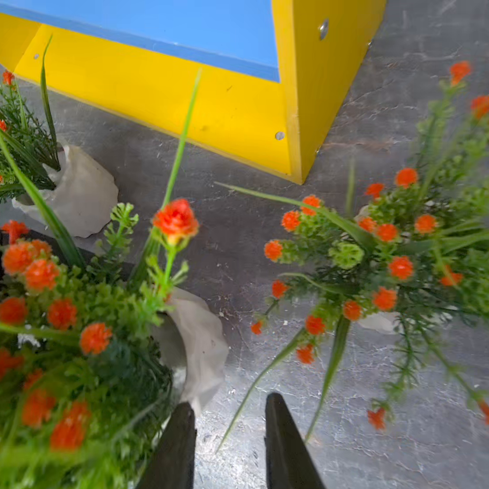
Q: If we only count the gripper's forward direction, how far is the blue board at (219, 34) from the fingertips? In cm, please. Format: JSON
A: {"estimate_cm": 18.4}
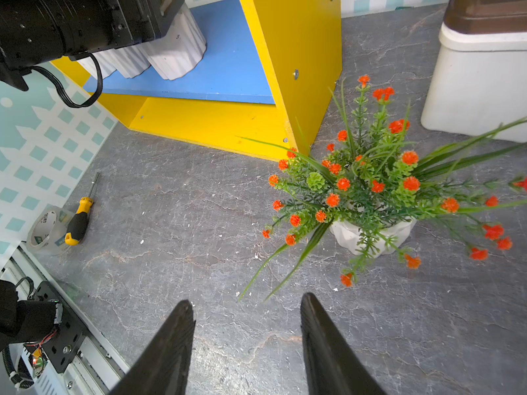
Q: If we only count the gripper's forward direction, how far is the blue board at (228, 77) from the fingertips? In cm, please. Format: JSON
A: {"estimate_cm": 26.6}
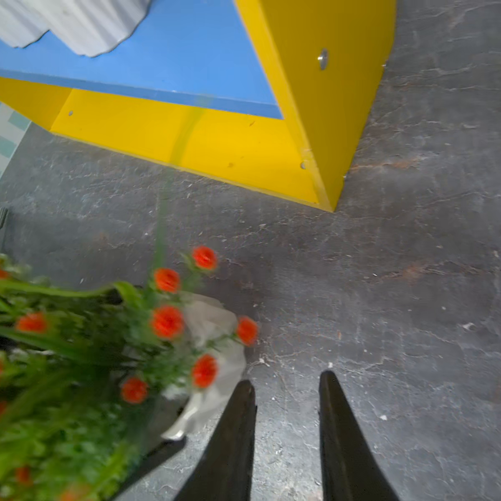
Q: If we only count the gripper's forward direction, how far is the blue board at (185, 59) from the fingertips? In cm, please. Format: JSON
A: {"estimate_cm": 16.8}
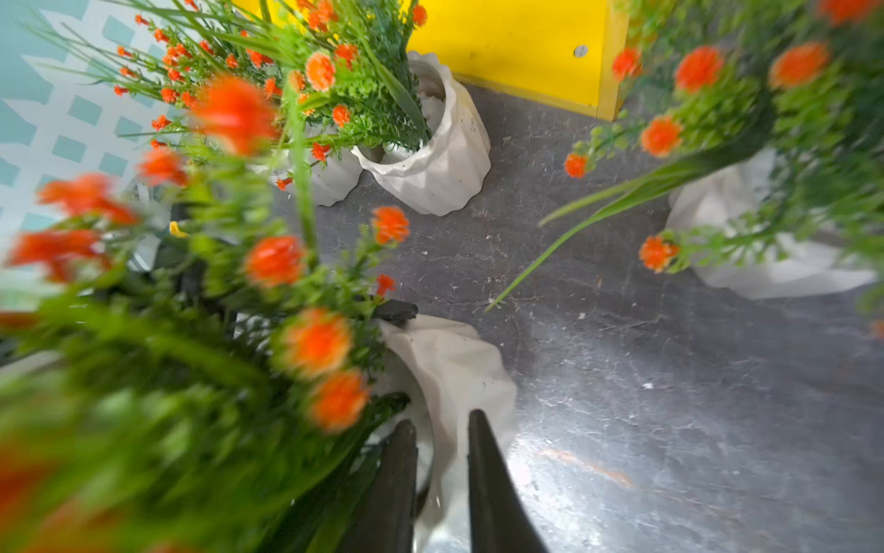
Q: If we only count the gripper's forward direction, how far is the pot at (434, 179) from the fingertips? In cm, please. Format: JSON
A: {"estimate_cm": 15.6}
